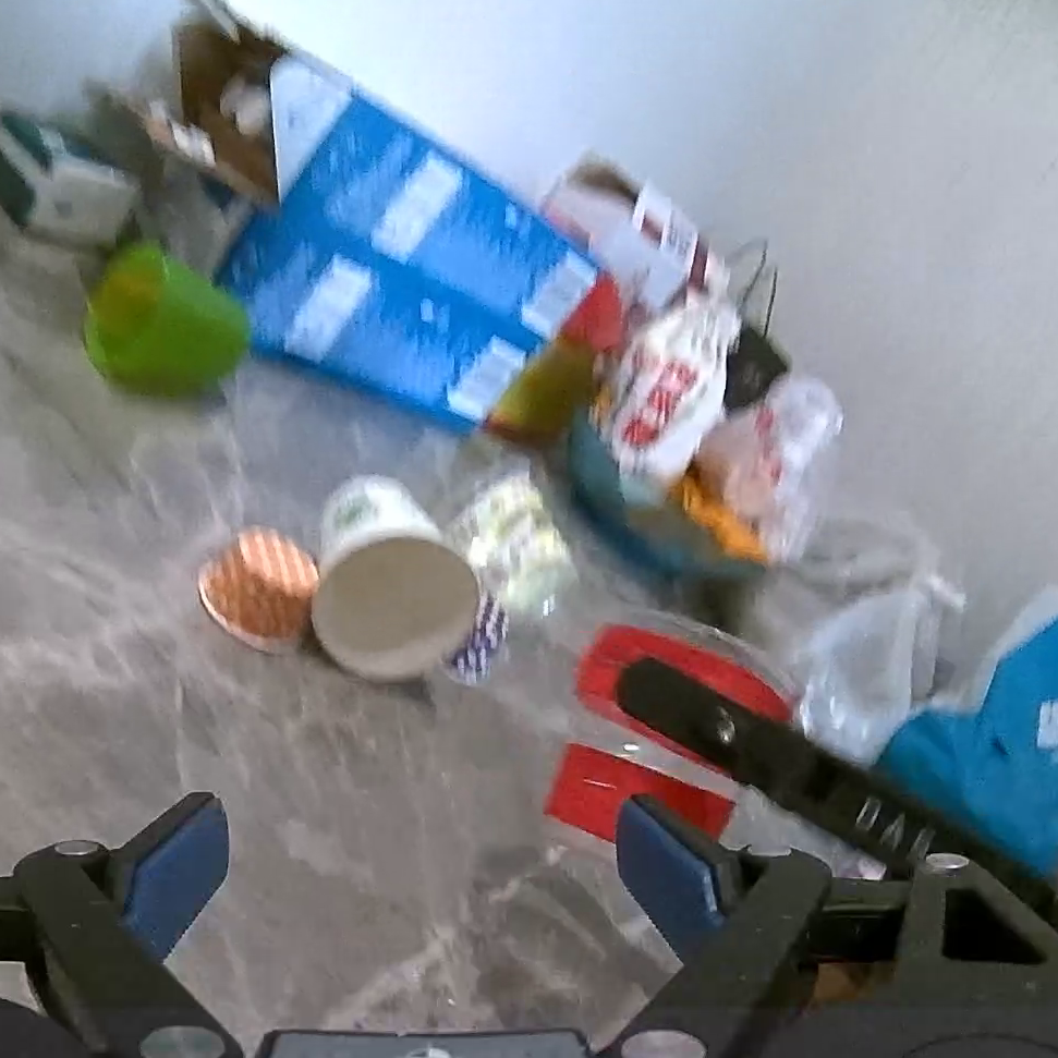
The breadth of the orange dotted cup at column 259, row 588 is about 4 centimeters.
Given the green cup at column 162, row 332 and the white paper cup at column 393, row 608, the farther one from the lens is the green cup.
The orange dotted cup at column 259, row 588 appears at a camera distance of 32 centimeters.
